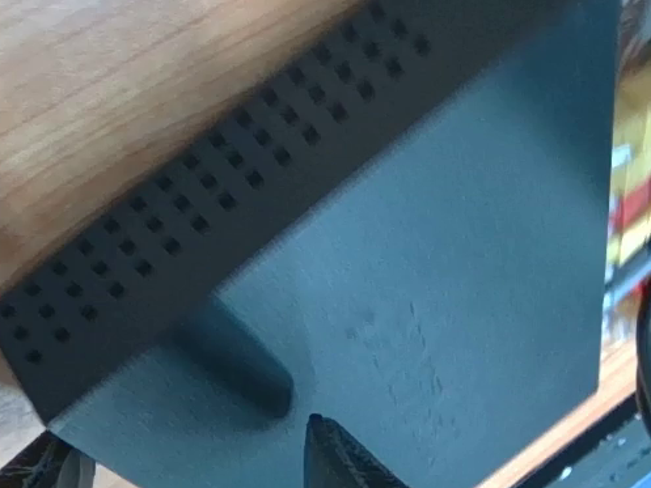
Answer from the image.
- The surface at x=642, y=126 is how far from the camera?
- Close to 18.2 cm.
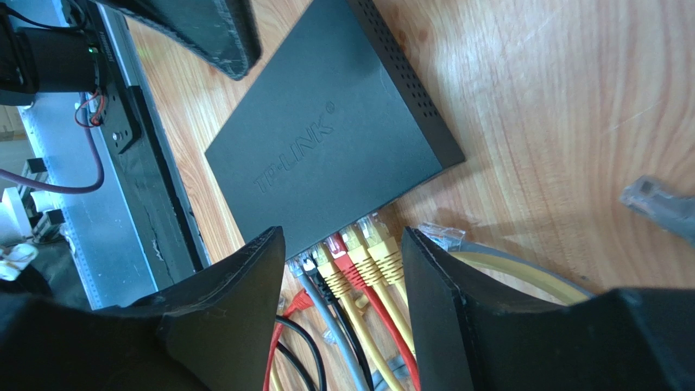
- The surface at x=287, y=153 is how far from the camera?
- Close to 19.6 cm.
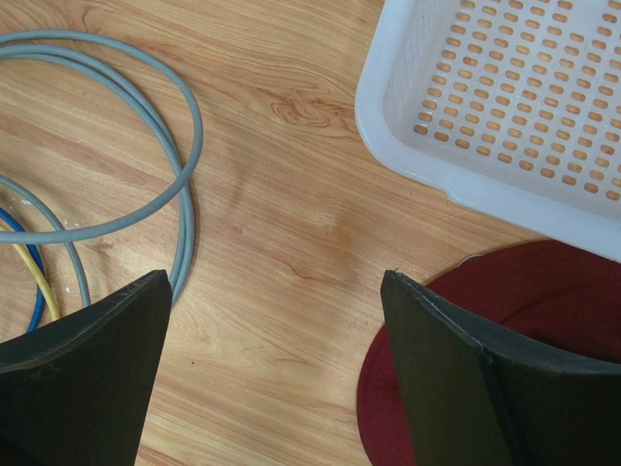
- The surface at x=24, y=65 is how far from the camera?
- Close to 31.7 cm.
